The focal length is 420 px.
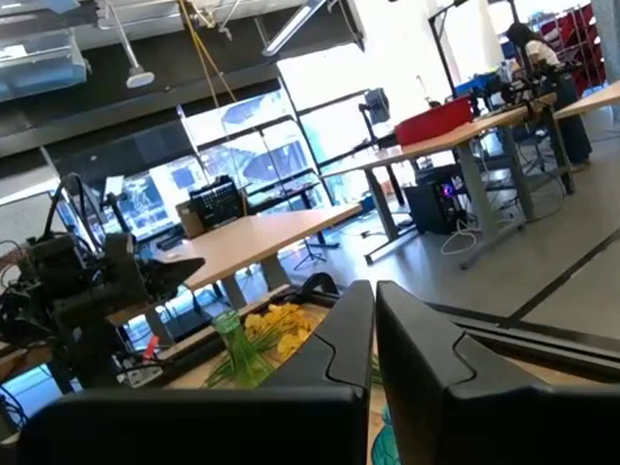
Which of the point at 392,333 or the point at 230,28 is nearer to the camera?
the point at 392,333

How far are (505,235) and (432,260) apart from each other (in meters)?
0.563

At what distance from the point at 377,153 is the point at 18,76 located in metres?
3.213

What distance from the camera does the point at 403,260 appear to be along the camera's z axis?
347.7cm

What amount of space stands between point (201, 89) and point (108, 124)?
1.022 metres

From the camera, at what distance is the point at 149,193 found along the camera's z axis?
446.3 cm

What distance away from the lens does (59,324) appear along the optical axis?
23.54 inches

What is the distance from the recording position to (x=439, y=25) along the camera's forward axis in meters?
4.072

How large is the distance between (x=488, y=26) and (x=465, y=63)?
0.545 metres

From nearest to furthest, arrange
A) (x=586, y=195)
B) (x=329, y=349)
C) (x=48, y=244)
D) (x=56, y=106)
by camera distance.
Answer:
(x=329, y=349) → (x=48, y=244) → (x=586, y=195) → (x=56, y=106)

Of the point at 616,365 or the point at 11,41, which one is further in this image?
the point at 11,41

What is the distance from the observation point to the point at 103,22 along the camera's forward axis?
12.521ft

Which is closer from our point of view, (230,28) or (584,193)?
(584,193)

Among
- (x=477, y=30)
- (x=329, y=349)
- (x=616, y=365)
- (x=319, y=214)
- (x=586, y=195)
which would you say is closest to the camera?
(x=329, y=349)

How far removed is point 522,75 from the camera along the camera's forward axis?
3240 mm

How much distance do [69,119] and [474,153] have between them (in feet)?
12.452

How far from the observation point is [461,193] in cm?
347.0

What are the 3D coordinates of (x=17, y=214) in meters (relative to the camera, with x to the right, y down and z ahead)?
(-2.713, -0.163, 4.125)

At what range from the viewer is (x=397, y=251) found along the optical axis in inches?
148.41

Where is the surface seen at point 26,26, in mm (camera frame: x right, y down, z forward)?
(-2171, -1583, 3393)

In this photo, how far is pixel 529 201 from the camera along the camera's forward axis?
305.1cm

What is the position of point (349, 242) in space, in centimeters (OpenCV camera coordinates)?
(42.7, 10.4, 450.1)

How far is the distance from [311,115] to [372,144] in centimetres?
116.1
